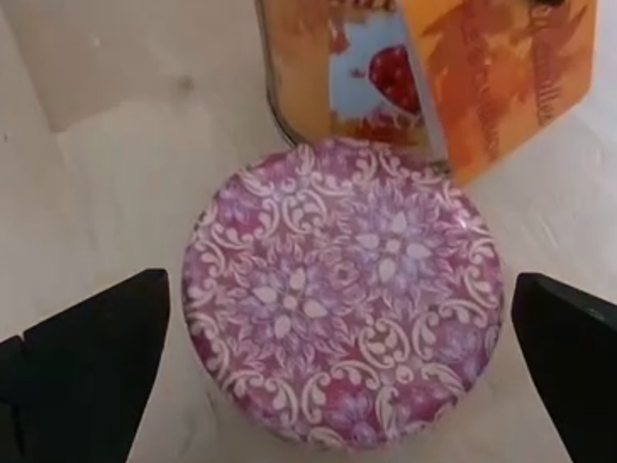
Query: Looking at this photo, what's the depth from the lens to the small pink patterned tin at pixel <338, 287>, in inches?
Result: 4.2 inches
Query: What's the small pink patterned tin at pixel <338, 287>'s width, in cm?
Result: 6.2 centimeters
